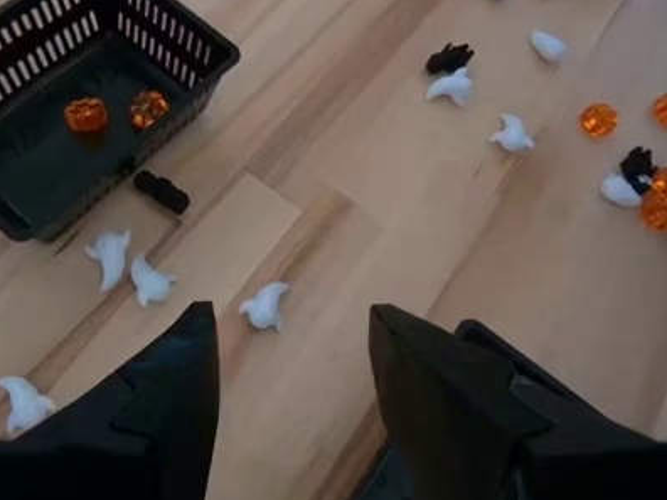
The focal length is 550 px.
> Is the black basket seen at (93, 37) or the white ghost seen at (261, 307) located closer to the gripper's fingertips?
the white ghost
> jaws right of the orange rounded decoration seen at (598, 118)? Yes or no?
no
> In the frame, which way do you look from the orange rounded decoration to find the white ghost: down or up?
down
